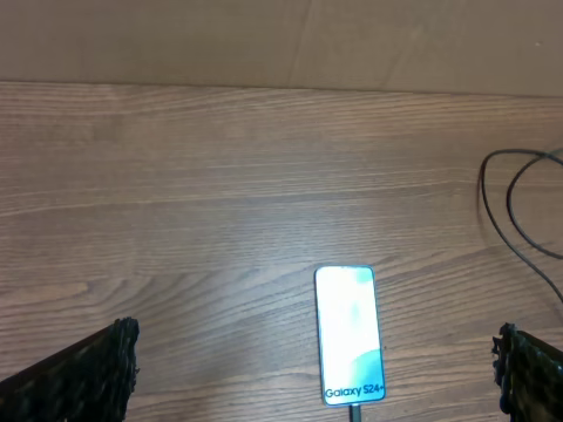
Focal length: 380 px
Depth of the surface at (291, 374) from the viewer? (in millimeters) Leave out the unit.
437
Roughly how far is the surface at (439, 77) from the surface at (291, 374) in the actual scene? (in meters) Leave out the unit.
0.47
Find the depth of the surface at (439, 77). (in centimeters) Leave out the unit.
56
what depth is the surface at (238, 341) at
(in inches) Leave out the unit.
17
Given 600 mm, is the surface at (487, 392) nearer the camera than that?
yes
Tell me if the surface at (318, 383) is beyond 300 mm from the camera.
yes
